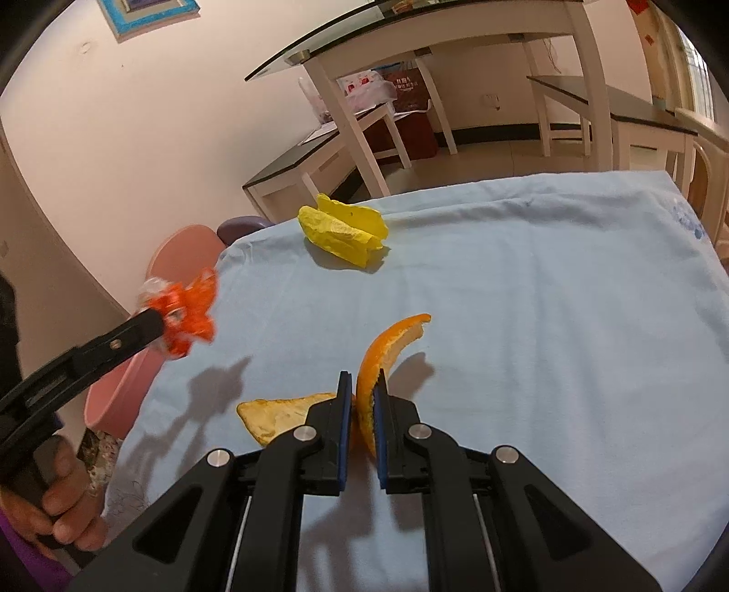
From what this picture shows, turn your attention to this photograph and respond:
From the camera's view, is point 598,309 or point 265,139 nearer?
point 598,309

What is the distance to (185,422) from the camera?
18.9 centimetres

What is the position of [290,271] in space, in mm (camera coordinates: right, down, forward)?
(-70, -37, 264)

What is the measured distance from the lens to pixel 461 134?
141.8 cm

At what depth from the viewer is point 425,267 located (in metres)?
0.19

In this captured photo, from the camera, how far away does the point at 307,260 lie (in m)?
0.26

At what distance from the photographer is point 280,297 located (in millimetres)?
244

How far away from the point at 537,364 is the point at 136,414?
0.38 meters

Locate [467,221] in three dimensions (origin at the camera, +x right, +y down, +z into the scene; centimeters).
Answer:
(8.1, -6.8, 19.8)

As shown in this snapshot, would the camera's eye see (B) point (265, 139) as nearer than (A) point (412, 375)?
No

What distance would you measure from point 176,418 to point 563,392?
0.28m

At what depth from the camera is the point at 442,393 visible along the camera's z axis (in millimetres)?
131

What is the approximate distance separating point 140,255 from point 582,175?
102.2cm

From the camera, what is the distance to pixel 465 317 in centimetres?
15.3

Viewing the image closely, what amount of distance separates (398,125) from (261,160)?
0.88 meters

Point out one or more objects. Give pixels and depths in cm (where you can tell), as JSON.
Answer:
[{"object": "blue-clothed table", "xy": [547, 295], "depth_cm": 13.5}, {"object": "wrapper", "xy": [188, 314], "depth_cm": 15.8}, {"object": "pink bin", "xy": [118, 390]}]

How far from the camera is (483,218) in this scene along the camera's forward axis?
192 millimetres

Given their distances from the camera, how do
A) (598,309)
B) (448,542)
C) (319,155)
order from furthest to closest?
(319,155) → (598,309) → (448,542)
